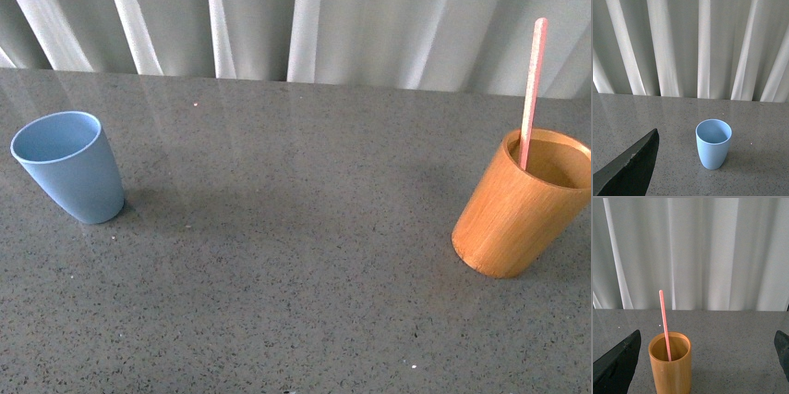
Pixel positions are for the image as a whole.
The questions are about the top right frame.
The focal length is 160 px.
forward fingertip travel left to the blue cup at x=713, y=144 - 0.16m.
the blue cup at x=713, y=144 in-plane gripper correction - 0.00m to the left, 0.17m down.
